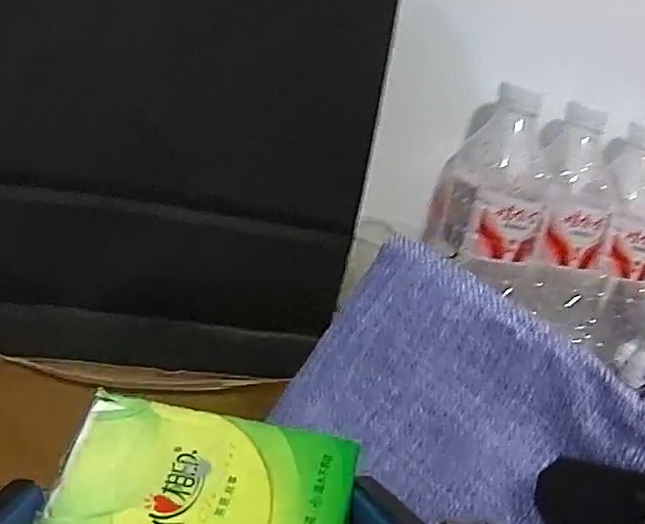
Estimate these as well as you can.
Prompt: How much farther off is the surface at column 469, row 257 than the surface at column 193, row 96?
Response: around 14.7 cm

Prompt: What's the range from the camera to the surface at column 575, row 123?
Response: around 51.8 cm

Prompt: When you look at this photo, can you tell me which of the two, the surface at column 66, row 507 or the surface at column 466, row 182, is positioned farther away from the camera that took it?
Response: the surface at column 466, row 182

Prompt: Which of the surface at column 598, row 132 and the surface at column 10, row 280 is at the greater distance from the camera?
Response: the surface at column 598, row 132

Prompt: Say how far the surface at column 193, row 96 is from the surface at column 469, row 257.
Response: around 23.6 cm

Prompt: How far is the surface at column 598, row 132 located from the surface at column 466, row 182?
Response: around 11.8 cm

